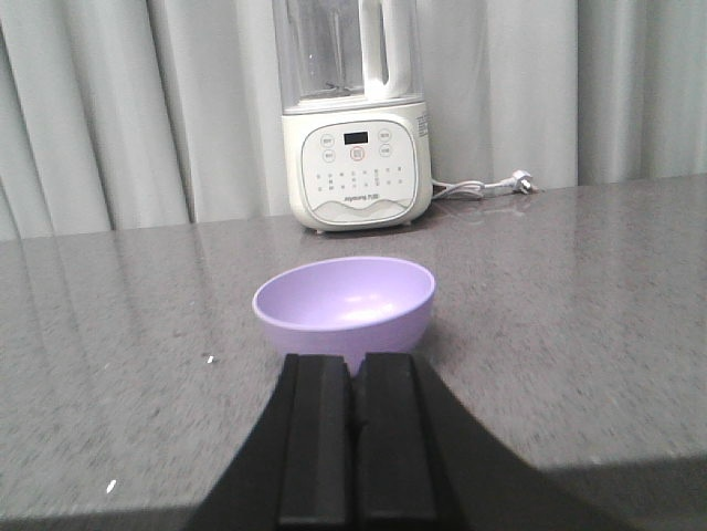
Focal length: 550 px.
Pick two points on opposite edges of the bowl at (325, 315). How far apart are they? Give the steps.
True size: about 11.6 cm
Opposite edges: (257, 315), (430, 315)
Apparent size = 430 - 257 = 173 px
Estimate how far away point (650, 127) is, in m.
0.90
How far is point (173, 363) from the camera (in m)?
0.44
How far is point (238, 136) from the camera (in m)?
0.88
